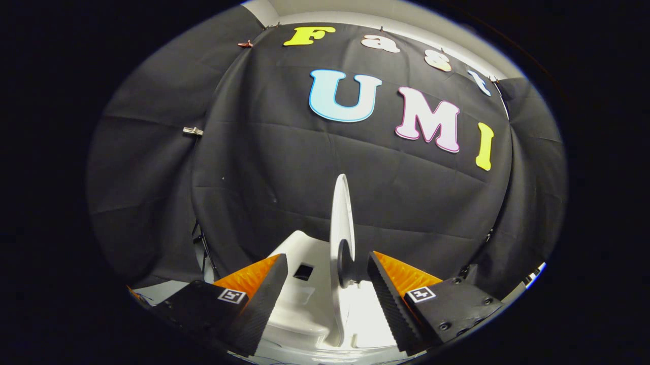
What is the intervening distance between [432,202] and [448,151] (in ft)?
0.988

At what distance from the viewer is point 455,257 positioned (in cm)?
71.1

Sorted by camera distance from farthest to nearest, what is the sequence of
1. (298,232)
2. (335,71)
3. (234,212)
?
(234,212) > (335,71) > (298,232)

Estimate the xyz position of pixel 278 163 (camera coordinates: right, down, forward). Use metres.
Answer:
(-0.214, -0.123, 0.666)

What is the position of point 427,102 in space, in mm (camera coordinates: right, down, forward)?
(486, -494, 606)

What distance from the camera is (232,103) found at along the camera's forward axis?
0.603 metres

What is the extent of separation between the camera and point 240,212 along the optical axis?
0.756 metres

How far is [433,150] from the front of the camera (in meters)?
0.644

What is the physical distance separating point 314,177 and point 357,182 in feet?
0.592

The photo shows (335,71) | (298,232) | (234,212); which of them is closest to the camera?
(298,232)

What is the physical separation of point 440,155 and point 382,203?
38.9 centimetres

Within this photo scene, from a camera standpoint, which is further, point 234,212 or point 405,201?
point 234,212

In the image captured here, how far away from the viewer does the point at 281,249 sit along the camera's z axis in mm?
355

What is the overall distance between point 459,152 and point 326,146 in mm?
669

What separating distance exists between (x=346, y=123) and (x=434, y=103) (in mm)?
497

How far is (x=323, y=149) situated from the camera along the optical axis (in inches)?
25.99

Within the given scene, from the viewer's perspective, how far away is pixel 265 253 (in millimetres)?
783

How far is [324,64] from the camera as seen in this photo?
0.590m

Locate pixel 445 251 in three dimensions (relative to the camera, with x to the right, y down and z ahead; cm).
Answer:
(65.2, 40.0, 70.4)

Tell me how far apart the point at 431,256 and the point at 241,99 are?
135.6 centimetres

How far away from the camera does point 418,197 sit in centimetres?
67.4

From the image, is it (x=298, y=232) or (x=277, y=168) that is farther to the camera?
(x=277, y=168)

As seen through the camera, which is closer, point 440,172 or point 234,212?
point 440,172
